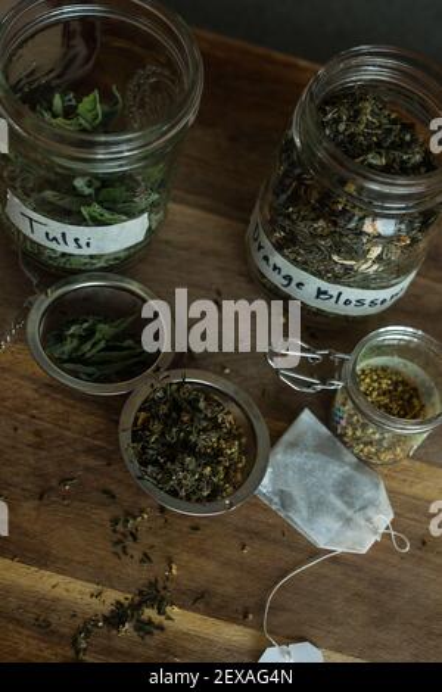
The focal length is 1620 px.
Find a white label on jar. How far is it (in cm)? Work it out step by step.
Position in the image: (317, 284)
Edges: (252, 255), (386, 308)
Size in the image = sqrt((386 - 252)**2 + (308 - 255)**2) = 144 px
Actual size ~ 7.1 cm
Distance from the camera = focal length * actual size / size in the image = 1620 * 7.1 / 144 = 79.9 cm
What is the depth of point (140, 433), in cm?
76.3
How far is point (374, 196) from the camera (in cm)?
74.1
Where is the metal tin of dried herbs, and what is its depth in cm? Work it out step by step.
Position in the image: (226, 410)
Edges: (125, 404), (265, 470)
Size in the image = sqrt((265 - 125)**2 + (470 - 404)**2) = 155 px
Actual size ~ 7.4 cm
Distance from the camera = focal length * actual size / size in the image = 1620 * 7.4 / 155 = 77.3 cm
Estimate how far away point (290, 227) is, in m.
0.78
